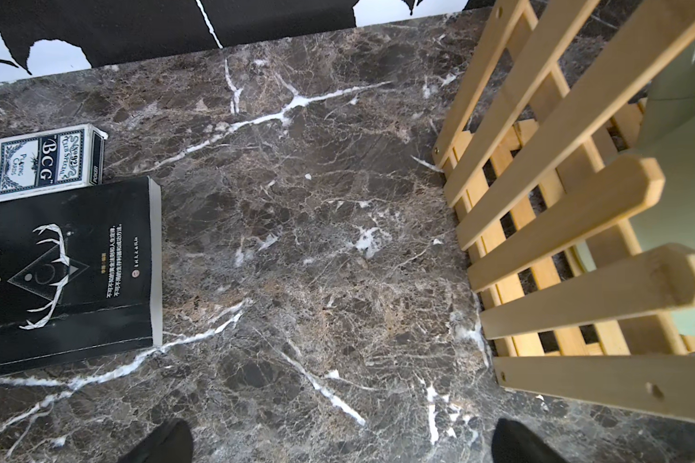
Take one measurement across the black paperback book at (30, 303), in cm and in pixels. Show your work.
Actual size ≈ 14.9 cm
Endpoints: (13, 200), (42, 367)
Size in pixels = √((42 - 13)² + (367 - 200)²) = 169 px
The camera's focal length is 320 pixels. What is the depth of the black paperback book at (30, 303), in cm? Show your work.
Depth = focal length × actual size / size in pixels = 320 × 14.9 / 169 = 28.2 cm
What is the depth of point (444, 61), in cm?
34.6
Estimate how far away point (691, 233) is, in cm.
18.6
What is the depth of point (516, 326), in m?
0.214
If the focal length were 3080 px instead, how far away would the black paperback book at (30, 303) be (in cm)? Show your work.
Depth = focal length × actual size / size in pixels = 3080 × 14.9 / 169 = 271.6 cm
